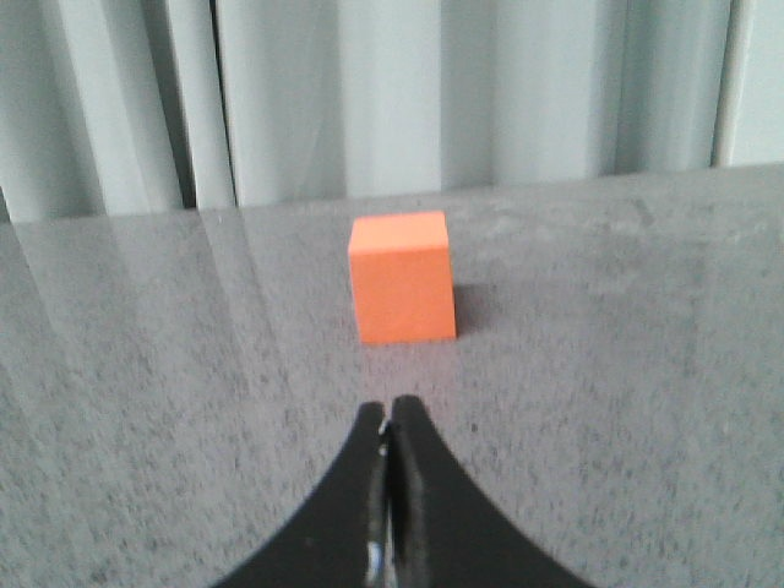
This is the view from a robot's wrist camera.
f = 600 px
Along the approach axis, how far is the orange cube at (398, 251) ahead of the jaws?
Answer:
231 mm
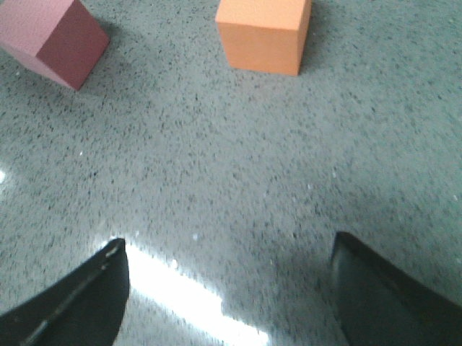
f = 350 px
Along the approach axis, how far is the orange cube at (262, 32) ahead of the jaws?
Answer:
171 mm
